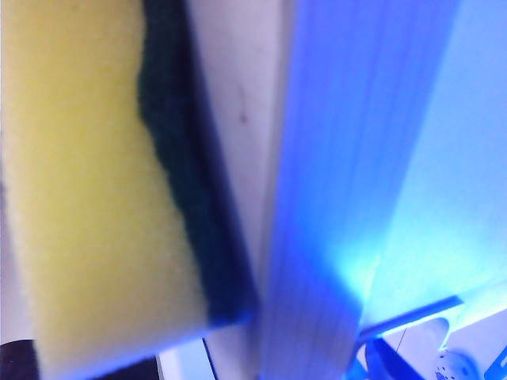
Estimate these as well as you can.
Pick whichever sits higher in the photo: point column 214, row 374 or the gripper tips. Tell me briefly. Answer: In the photo, the gripper tips appear higher than point column 214, row 374.
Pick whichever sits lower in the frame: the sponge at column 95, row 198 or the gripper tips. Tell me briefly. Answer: In the frame, the gripper tips appear lower than the sponge at column 95, row 198.
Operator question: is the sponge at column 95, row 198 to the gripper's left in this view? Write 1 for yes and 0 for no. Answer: 1
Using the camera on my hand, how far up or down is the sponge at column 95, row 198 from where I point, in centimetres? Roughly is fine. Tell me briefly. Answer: You need 5cm up.
